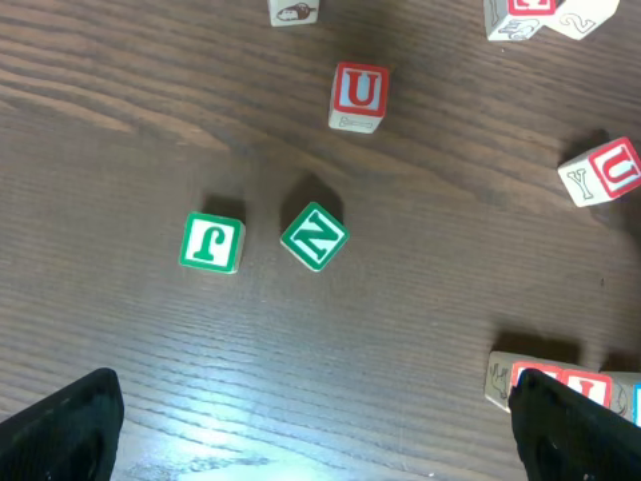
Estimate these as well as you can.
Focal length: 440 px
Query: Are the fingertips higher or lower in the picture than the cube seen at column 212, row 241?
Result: Lower
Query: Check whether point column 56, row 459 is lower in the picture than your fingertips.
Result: Yep
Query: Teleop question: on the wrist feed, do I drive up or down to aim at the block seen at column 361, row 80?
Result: Up
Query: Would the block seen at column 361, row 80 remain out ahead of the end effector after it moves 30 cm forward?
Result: Nope
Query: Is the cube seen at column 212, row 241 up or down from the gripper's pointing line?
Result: Down
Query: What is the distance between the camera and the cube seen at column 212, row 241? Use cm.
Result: 23.9 cm
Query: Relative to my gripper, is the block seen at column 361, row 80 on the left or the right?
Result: Right
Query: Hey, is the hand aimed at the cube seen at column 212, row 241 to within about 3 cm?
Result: Nope
